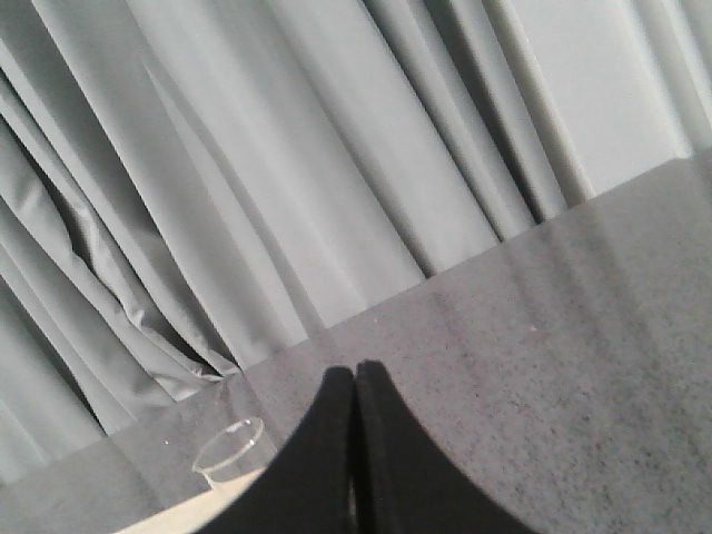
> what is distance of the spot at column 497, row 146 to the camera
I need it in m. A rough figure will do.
Measured from the camera, the spot at column 497, row 146 is 0.73m away.
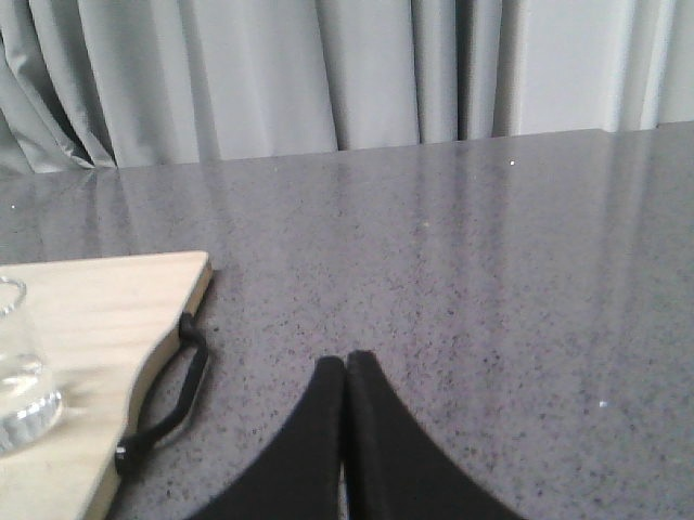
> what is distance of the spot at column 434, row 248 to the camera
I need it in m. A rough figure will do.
Measured from the camera, the spot at column 434, row 248 is 0.42m away.
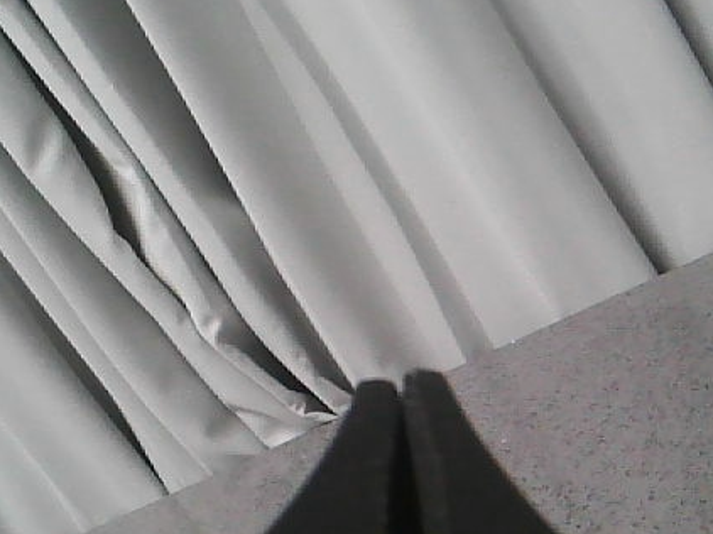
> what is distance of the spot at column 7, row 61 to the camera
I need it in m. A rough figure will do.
Measured from the camera, the spot at column 7, row 61 is 0.73m away.
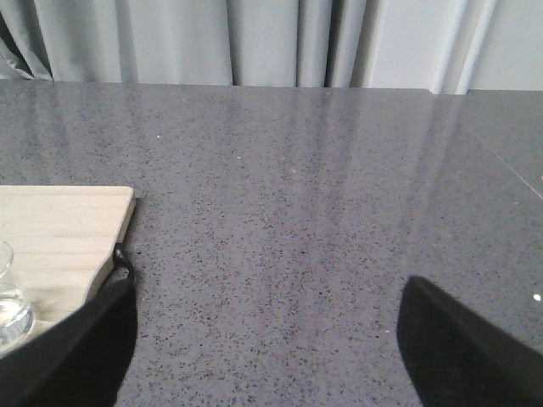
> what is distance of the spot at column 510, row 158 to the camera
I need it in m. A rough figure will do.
Measured from the camera, the spot at column 510, row 158 is 0.56m away.
